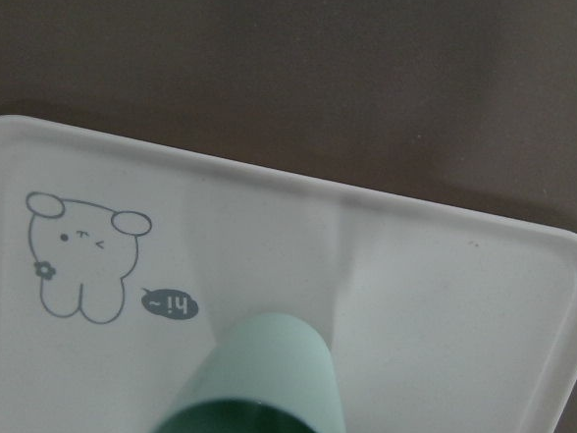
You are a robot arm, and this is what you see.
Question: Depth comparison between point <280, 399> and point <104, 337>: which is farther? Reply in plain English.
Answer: I think point <104, 337>.

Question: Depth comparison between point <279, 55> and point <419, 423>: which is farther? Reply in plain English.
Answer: I think point <419, 423>.

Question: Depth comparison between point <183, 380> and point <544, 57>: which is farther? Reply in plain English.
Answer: I think point <183, 380>.

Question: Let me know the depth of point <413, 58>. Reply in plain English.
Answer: Depth: 7.8 inches.

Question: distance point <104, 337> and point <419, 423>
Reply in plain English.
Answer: 6.8 inches or so.

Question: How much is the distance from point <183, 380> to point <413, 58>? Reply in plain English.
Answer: I'd say 7.7 inches.

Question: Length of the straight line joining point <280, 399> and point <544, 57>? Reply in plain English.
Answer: About 7.0 inches.

